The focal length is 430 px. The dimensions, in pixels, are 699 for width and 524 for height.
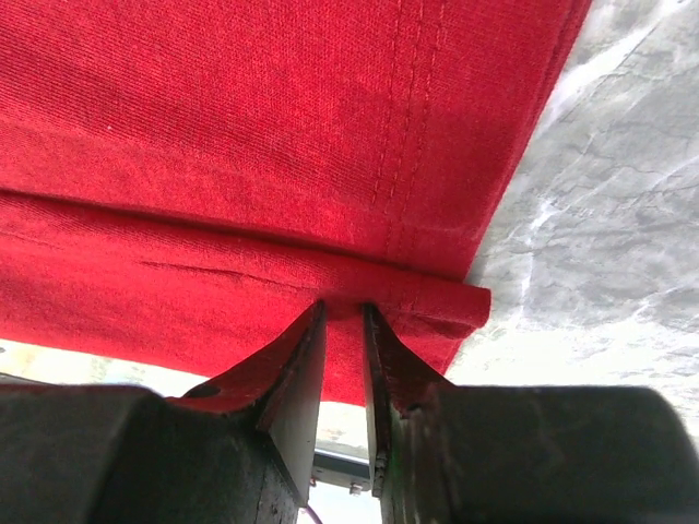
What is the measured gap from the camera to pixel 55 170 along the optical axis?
119mm

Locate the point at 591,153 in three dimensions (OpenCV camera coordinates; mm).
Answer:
(47, -22, 87)

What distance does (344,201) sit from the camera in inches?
4.15

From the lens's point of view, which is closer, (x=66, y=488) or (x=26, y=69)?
(x=66, y=488)

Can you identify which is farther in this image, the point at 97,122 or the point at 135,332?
the point at 135,332

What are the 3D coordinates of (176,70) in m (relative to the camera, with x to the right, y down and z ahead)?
(-0.036, -0.038, 0.085)

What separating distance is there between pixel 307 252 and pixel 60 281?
106 mm

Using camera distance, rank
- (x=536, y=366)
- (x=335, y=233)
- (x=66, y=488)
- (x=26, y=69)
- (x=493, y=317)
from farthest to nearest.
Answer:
(x=536, y=366)
(x=493, y=317)
(x=335, y=233)
(x=26, y=69)
(x=66, y=488)

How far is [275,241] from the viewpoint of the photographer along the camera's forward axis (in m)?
0.126

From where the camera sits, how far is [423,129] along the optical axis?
0.086m

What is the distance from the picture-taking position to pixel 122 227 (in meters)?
0.127

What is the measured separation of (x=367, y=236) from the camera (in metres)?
0.117

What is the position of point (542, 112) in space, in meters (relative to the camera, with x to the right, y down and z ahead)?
(0.035, -0.028, 0.082)

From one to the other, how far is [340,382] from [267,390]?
11.2 cm

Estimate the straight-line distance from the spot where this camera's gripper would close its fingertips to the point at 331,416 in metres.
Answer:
0.140

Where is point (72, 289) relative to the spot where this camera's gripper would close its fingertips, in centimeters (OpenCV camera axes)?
(-10.6, -0.7, 1.7)

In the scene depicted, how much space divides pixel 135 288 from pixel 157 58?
9.9 cm

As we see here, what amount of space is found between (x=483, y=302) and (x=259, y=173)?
0.071 metres

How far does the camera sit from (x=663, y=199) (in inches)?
3.64

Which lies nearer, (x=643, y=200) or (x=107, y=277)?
(x=643, y=200)

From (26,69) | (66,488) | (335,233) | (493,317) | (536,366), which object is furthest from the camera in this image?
(536,366)

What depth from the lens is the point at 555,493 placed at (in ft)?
0.095

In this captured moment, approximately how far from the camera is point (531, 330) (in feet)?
0.471

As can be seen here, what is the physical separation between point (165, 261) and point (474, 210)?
0.095m

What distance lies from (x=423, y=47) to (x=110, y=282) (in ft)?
0.456

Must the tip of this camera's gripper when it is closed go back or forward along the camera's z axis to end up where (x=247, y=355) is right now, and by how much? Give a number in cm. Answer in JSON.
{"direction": "forward", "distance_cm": 3.0}

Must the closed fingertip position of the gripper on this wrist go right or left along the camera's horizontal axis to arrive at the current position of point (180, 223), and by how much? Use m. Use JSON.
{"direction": "left", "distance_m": 0.048}
